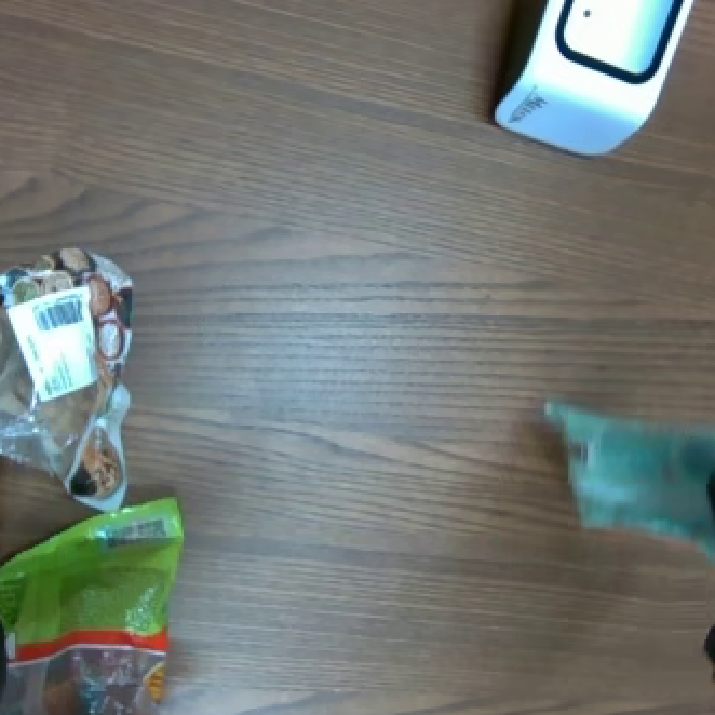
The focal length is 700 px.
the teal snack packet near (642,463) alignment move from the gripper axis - Right by 16.6 cm and down by 15.0 cm.
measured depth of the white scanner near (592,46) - 41.8 cm.
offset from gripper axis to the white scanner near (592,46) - Right by 13.7 cm and up by 7.4 cm.
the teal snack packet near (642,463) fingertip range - 36.3 cm.
